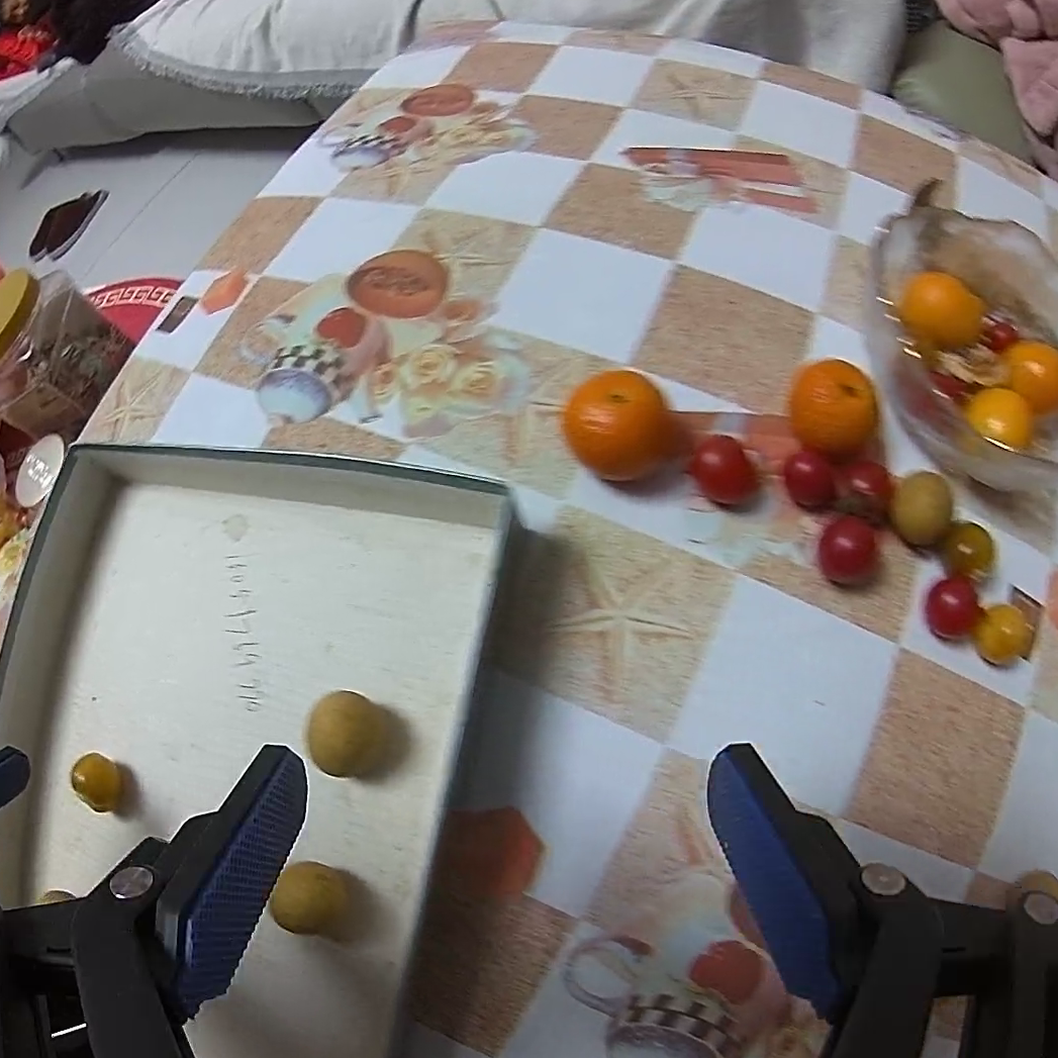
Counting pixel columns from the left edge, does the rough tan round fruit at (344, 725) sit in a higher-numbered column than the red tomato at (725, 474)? no
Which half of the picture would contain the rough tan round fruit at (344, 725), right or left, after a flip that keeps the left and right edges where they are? left
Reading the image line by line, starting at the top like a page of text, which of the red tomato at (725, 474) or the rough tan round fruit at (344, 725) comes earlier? the red tomato
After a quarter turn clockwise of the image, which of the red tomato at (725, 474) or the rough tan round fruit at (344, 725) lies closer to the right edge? the red tomato
